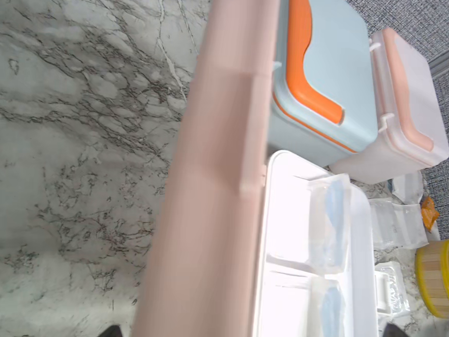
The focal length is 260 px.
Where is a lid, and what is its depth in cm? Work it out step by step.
Position in the image: (408, 112)
Opposite edges: (387, 28), (420, 161)
Apparent span = √((420 − 387)² + (161 − 28)²) = 137 px
Physical span ≈ 21.6 cm
Distance = focal length × physical span ÷ apparent span = 260 × 21.6 ÷ 137 = 41.0 cm
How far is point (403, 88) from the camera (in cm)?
39.9
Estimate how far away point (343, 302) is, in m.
0.225
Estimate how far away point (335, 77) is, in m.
0.295
